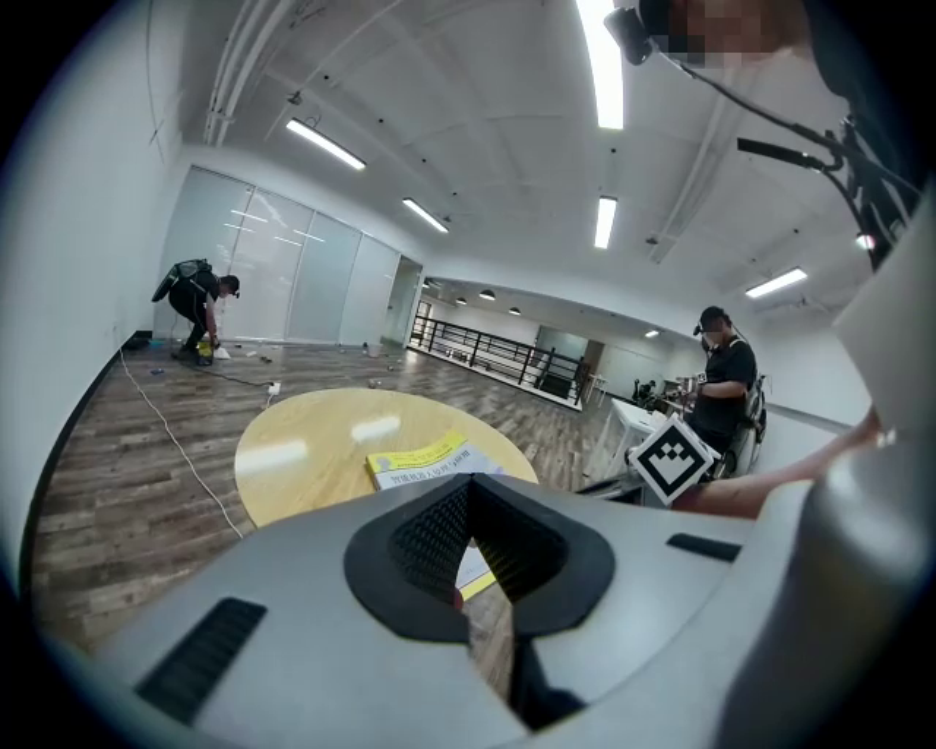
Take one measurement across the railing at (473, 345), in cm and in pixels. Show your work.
Actual size ≈ 466.9 cm
Endpoints: (412, 326), (585, 382)
Apparent size = √((585 − 412)² + (382 − 326)²) = 182 px
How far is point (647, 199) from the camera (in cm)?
225.4
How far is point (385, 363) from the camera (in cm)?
385.6
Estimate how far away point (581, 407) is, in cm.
443.7
